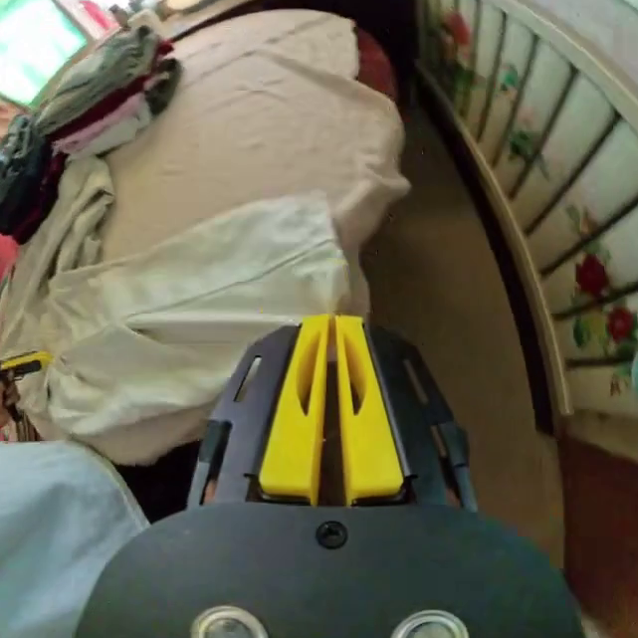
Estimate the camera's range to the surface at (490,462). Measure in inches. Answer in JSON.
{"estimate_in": 34.0}
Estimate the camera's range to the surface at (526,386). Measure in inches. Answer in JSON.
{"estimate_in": 34.2}
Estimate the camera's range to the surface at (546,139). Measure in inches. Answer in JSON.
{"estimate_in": 16.8}
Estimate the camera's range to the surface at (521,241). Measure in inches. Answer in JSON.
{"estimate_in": 26.8}
